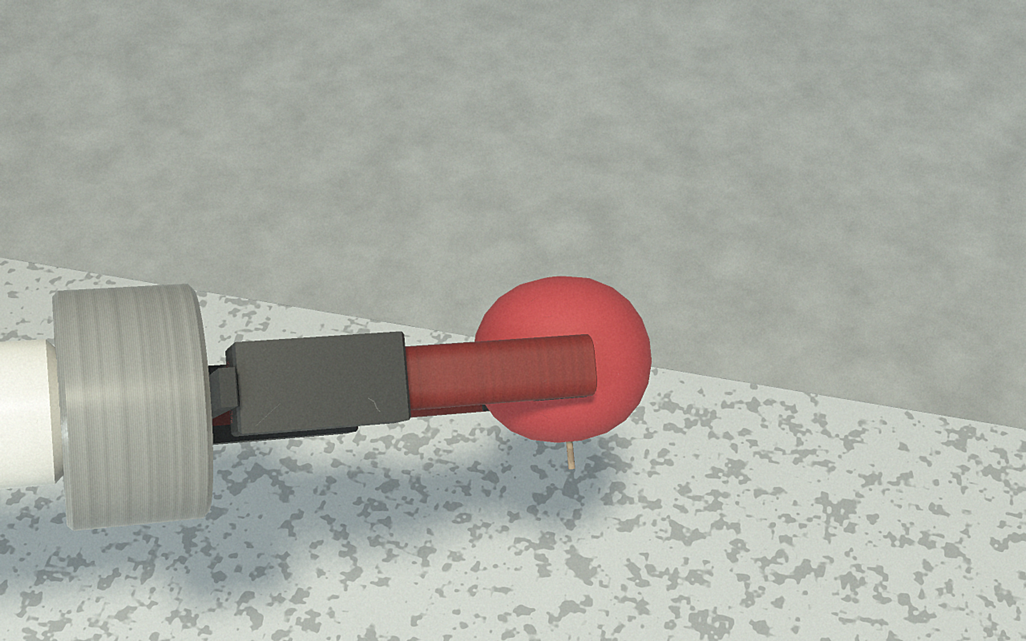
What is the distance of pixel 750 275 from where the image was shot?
72.01 inches

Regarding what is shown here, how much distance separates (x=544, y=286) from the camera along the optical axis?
0.567 metres

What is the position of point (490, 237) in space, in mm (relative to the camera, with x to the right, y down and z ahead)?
(-27, -99, 1873)

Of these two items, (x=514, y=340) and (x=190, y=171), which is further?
(x=190, y=171)

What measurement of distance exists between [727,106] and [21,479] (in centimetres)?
161.4

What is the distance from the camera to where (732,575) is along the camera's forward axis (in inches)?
31.85

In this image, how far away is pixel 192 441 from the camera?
505mm

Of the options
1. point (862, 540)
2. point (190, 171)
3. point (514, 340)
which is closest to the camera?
point (514, 340)

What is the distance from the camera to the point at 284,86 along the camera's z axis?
206.5cm

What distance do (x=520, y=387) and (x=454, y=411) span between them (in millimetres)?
84

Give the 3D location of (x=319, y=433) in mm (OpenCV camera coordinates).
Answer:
(-73, 43, 591)

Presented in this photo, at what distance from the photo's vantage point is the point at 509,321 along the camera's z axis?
22.06 inches

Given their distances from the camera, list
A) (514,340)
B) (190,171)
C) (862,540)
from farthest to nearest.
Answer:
(190,171), (862,540), (514,340)

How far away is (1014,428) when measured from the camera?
87.2 cm

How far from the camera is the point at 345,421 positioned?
50.0 centimetres

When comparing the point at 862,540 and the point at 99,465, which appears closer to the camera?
the point at 99,465

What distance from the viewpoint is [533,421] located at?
22.11 inches

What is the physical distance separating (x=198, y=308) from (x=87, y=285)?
455mm

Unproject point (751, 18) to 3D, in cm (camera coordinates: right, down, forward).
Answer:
(32.9, -41.6, 215.6)

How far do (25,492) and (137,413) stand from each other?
1.253 ft

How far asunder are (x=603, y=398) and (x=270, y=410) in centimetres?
12.5

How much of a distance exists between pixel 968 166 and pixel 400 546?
133.0 cm

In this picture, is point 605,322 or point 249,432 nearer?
point 249,432
